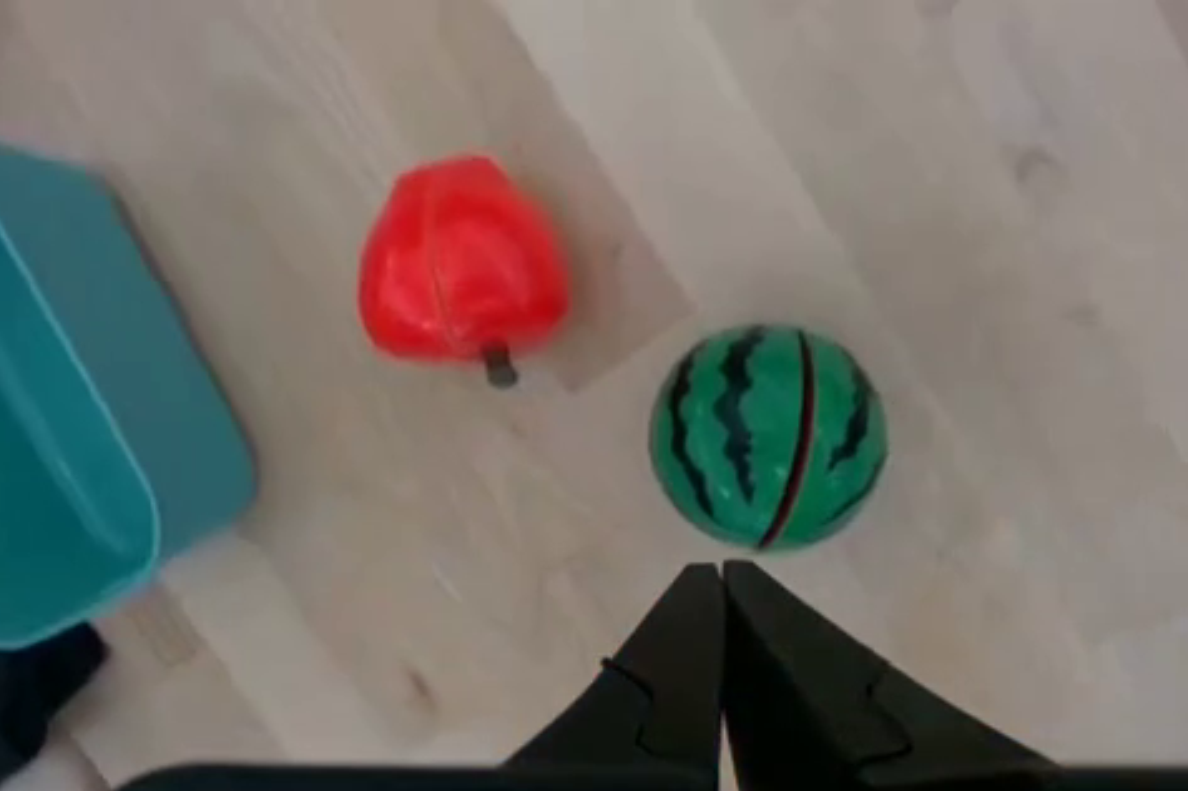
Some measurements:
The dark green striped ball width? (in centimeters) about 5.8 centimeters
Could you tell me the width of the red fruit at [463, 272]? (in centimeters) about 5.5 centimeters
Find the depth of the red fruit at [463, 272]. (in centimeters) about 20.8 centimeters
